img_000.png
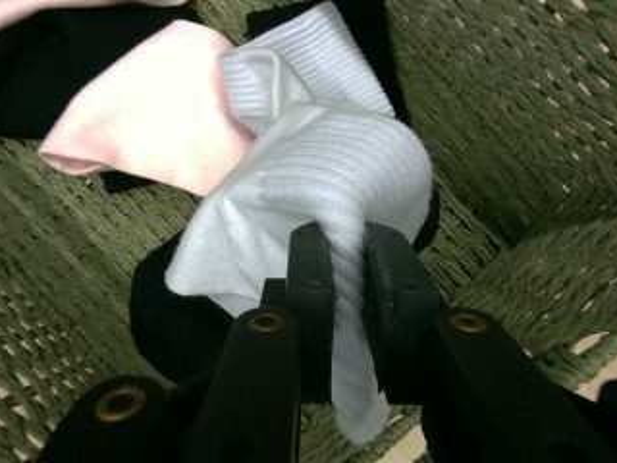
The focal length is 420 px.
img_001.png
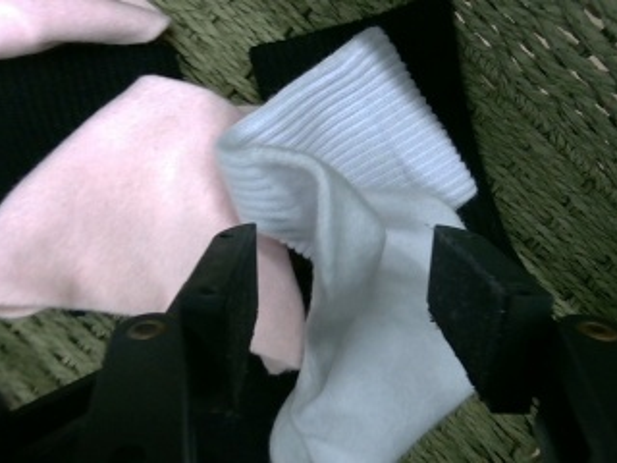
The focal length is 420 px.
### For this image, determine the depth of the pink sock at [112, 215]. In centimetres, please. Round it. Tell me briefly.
The camera is 13 cm from the pink sock at [112, 215].

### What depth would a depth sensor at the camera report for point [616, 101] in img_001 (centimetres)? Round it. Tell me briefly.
I'd estimate 12 cm.

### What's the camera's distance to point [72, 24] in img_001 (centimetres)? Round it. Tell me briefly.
13 cm, roughly.

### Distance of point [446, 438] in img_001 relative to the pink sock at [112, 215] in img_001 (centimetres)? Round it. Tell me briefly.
Roughly 16 cm.

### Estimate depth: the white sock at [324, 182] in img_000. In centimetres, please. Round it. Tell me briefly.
Looks like 11 cm.

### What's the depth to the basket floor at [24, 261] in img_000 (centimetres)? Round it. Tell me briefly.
The depth is 24 cm.

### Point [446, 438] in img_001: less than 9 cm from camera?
No

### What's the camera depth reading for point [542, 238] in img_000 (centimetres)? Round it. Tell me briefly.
It's roughly 21 cm from the lens.

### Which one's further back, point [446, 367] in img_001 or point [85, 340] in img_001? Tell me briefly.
point [85, 340] in img_001

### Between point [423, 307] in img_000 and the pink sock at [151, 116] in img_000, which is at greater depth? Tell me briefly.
I'd go with the pink sock at [151, 116] in img_000.

